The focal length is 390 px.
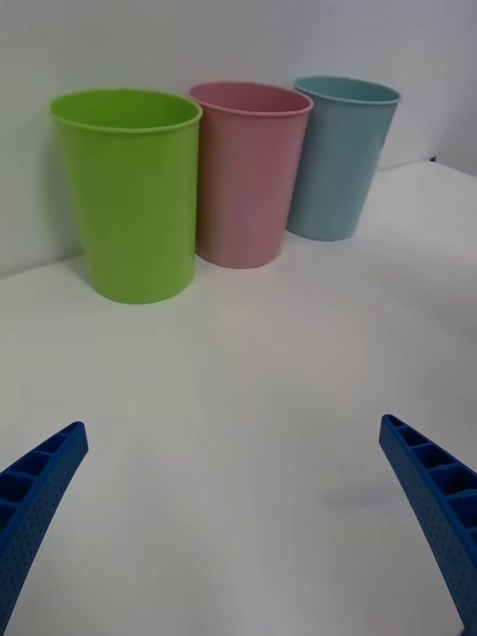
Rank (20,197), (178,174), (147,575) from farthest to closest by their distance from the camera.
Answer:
(20,197), (178,174), (147,575)

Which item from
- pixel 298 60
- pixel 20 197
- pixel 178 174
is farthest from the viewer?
pixel 298 60

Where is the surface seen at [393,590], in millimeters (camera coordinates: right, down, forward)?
(119, 207, 296)

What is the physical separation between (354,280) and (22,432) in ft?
1.59

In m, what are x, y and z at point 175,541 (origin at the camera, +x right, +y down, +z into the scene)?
(-0.050, 0.178, 0.313)

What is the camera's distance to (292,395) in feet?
1.42

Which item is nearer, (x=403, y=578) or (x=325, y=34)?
(x=403, y=578)

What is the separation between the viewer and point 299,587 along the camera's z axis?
0.29 meters

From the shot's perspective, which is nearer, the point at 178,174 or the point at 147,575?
the point at 147,575

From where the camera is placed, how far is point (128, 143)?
0.38m

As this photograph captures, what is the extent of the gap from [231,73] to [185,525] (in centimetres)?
58.5

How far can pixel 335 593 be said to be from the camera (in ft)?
0.96

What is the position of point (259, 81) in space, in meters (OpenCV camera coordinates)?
(0.035, -0.368, 0.599)

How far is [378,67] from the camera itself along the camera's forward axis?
0.73 meters

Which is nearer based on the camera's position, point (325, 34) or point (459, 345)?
point (459, 345)

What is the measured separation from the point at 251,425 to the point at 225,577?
138 millimetres

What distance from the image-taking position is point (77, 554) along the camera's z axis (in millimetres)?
302

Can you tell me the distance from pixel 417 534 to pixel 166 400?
0.26 m

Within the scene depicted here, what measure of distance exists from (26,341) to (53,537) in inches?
9.50

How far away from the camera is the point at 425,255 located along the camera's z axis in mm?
678

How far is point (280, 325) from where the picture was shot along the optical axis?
519 millimetres

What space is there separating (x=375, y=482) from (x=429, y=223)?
59.6 centimetres

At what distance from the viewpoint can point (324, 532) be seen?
1.063ft
